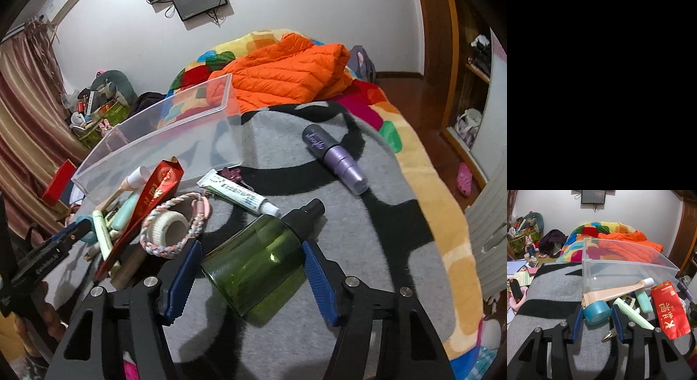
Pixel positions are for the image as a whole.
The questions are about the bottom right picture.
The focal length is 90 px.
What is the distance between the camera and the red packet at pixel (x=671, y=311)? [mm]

124 mm

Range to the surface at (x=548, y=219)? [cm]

113.3 cm

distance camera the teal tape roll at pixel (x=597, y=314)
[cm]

11.3 cm

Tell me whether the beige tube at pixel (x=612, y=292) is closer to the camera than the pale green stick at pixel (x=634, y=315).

No

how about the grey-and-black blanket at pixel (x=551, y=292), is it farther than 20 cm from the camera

No

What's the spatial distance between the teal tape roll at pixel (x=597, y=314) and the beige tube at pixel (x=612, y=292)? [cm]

5.6 cm

